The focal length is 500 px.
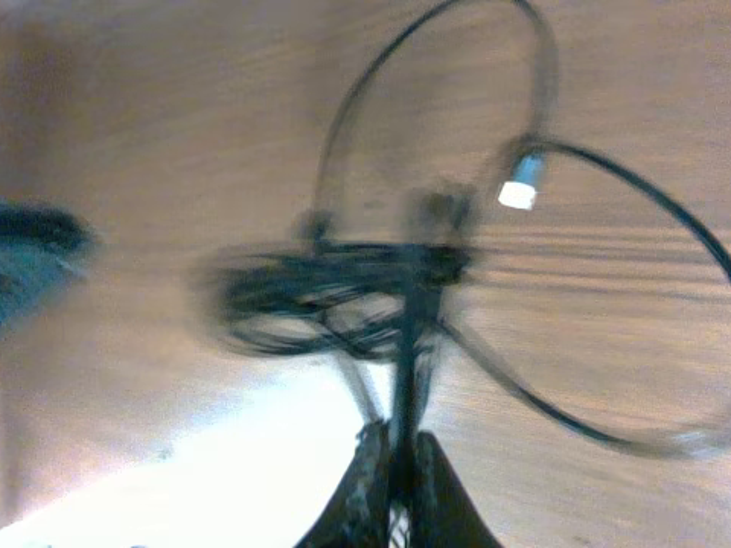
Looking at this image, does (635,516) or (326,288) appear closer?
(635,516)

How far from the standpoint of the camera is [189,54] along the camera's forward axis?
47.0cm

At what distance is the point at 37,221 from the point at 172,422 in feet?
1.300

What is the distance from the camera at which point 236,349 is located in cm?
46.0

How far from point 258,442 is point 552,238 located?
31.8 cm

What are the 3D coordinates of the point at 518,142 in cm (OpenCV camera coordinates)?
(9.2, -7.9, 29.0)

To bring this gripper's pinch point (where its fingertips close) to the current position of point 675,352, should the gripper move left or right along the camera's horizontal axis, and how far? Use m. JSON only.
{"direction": "right", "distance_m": 0.156}

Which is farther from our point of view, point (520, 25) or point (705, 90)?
point (520, 25)

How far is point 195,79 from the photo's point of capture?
467 millimetres

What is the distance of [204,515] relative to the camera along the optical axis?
1.673 ft

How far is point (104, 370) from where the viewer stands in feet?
1.993

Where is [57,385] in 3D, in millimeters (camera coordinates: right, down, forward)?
(-403, 147, 683)

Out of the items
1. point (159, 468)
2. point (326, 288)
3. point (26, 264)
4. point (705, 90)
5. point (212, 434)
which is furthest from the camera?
point (159, 468)

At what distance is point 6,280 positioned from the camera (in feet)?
0.570

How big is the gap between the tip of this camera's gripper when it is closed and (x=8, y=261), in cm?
15.0

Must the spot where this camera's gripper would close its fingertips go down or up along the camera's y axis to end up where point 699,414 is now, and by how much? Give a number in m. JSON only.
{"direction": "down", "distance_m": 0.039}

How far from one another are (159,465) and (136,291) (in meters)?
0.189

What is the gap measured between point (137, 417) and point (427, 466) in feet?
1.892

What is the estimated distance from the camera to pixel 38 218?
7.23 inches

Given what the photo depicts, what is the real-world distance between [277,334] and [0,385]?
0.618m

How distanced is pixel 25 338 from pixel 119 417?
9.77 inches

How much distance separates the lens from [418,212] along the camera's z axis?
0.335m

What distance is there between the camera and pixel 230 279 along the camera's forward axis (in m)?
0.458

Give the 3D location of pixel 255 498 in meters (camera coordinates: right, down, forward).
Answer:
(-0.100, 0.206, 0.462)

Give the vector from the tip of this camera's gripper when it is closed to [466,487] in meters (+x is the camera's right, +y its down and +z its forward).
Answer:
(0.061, 0.110, 0.234)

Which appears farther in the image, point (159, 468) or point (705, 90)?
point (159, 468)

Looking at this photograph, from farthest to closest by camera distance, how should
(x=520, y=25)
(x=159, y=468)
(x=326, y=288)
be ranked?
(x=159, y=468) → (x=326, y=288) → (x=520, y=25)
